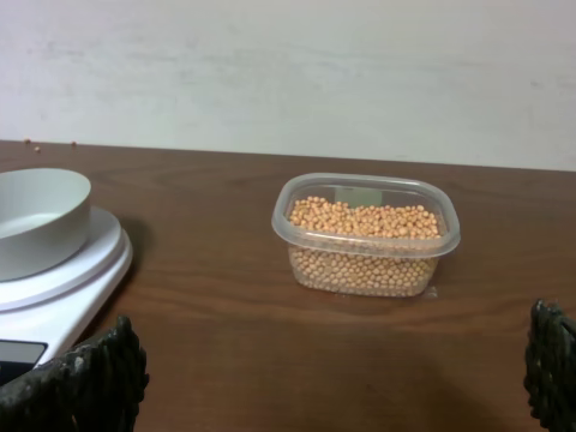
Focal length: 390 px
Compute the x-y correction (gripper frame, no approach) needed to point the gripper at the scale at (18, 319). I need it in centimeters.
left by 22.6; down by 11.7
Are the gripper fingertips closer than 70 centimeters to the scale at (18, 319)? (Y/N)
Y.
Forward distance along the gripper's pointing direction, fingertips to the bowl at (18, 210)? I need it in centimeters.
24.8
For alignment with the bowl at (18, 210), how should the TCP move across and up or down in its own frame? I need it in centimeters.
left by 28.2; down by 7.2
